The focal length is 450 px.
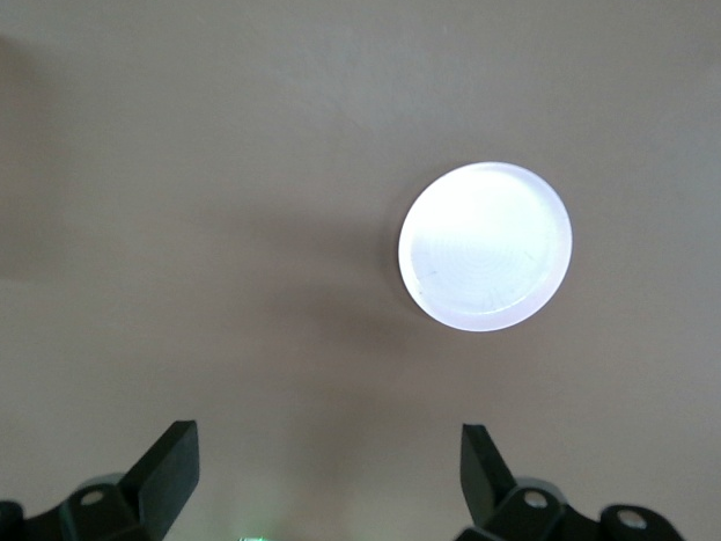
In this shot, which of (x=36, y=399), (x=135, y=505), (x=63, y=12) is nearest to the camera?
(x=135, y=505)

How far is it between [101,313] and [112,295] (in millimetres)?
28

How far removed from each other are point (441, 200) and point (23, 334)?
51.5 centimetres

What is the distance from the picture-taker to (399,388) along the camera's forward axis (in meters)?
0.547

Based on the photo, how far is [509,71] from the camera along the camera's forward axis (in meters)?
0.450

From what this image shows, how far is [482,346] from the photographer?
53.1 cm

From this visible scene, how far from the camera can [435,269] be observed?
0.499 m

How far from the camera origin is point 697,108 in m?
0.457

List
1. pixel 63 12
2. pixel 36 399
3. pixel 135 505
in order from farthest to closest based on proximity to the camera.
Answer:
pixel 36 399, pixel 63 12, pixel 135 505

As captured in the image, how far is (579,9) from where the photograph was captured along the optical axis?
43.4cm

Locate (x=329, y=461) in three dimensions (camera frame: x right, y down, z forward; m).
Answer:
(-0.040, 0.247, 0.577)

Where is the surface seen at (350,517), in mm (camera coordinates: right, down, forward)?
(-14, 333, 601)

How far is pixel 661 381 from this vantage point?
1.773 feet

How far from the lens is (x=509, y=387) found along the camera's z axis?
545 millimetres

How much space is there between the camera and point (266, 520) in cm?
60.4

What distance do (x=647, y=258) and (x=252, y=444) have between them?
523 millimetres

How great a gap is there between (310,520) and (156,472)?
0.564m

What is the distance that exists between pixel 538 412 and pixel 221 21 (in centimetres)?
56.8

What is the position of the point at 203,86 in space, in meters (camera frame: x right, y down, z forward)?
(-0.161, -0.189, 0.458)

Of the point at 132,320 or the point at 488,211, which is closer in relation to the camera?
the point at 488,211

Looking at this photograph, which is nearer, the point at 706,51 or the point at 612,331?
the point at 706,51

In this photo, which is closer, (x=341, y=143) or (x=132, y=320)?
(x=341, y=143)

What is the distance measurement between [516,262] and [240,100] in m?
0.343
